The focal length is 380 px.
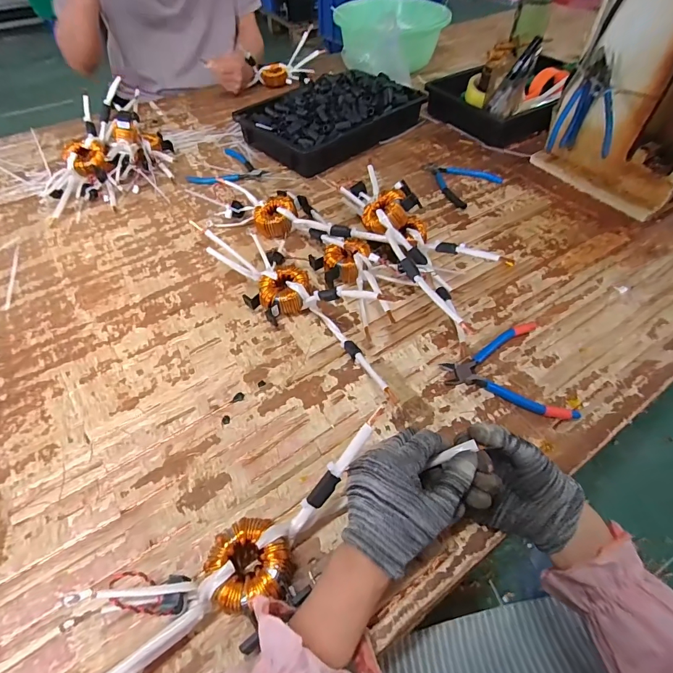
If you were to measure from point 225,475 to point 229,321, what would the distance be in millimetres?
214

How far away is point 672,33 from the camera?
55.6 cm

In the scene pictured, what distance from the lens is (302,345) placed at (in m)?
0.50

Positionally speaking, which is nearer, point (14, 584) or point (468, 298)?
point (14, 584)

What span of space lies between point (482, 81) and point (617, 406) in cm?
76.0

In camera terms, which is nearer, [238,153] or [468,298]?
[468,298]

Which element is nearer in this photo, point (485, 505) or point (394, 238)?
point (485, 505)

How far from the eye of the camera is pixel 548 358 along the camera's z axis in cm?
47.5

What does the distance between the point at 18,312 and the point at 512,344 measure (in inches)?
26.73

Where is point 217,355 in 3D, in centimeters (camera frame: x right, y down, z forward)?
(-15.4, 2.4, 49.0)

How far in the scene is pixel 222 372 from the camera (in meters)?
0.47

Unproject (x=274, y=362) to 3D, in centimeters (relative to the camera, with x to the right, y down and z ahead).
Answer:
(-7.9, 3.3, 48.2)

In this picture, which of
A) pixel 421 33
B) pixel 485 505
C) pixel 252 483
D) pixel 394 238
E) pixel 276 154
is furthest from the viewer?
pixel 421 33

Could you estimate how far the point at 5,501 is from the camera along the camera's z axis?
378mm

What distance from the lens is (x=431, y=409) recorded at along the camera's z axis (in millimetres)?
438

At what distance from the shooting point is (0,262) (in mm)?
600

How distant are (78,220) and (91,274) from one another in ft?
0.51

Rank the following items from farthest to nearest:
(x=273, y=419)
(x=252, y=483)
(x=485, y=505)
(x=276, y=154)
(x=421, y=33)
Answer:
(x=421, y=33)
(x=276, y=154)
(x=273, y=419)
(x=252, y=483)
(x=485, y=505)

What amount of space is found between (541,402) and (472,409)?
0.267ft

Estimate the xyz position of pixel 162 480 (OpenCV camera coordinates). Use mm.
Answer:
(-179, 149, 391)

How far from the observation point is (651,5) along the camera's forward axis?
0.56 m

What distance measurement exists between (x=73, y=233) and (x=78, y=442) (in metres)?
0.41

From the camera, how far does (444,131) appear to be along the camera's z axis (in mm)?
877
